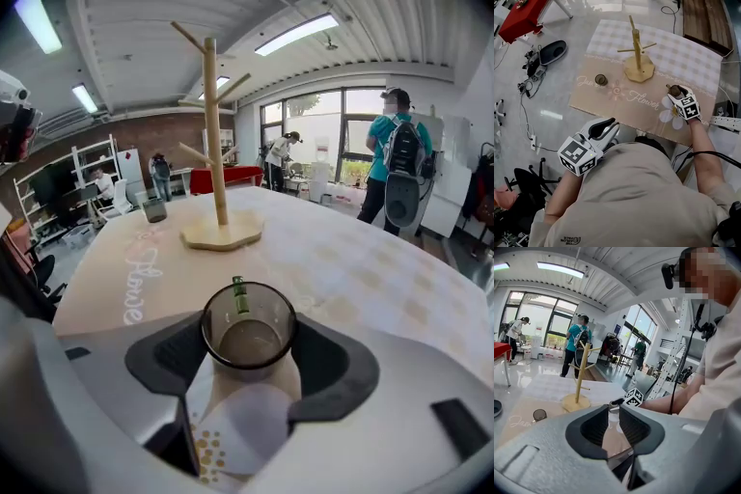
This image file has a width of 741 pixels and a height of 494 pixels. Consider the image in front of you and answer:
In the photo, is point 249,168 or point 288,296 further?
point 249,168

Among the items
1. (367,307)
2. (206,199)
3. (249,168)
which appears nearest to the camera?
(367,307)

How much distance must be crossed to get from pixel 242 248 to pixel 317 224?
0.166 m

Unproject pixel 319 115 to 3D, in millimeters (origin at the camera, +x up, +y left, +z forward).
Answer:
(3014, -1635, 2406)

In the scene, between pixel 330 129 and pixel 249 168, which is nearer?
pixel 249 168

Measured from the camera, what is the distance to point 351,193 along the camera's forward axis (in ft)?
7.622

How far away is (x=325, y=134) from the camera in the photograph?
8.326 feet

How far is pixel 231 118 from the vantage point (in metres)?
4.042

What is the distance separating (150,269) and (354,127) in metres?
3.840

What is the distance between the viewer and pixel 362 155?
2181 mm

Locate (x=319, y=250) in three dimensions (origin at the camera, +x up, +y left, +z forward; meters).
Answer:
(-0.005, -0.107, 0.200)

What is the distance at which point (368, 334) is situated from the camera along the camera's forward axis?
0.305ft

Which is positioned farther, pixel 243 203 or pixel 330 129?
pixel 330 129

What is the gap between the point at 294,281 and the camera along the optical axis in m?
0.156

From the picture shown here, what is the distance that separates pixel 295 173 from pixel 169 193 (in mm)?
3148

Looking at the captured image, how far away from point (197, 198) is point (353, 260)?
19.90 inches

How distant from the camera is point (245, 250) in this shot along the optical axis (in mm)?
212

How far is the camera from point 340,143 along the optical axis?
7.796ft

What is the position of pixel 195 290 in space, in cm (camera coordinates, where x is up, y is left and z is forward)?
(-4.7, 5.7, 15.4)

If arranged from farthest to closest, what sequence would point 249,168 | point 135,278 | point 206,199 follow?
point 249,168 > point 206,199 > point 135,278

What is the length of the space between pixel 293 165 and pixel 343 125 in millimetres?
1459

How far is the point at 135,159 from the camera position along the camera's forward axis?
283.7 centimetres

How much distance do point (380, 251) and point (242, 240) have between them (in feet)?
0.739
